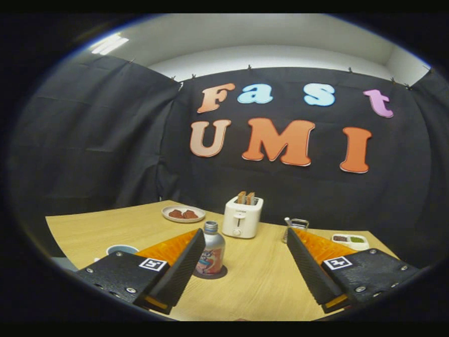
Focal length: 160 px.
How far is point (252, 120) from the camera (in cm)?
90.7
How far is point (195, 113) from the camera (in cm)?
107.3
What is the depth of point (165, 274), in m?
0.07
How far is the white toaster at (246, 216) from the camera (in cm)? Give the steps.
Real size ≈ 13.2 cm
Opposite edges: (224, 213), (259, 219)
Size in pixels = sqrt((259 - 224)^2 + (219 - 213)^2) = 36 px
Depth = focal length * real size / size in pixels = 160 * 13.2 / 36 = 58.7 cm
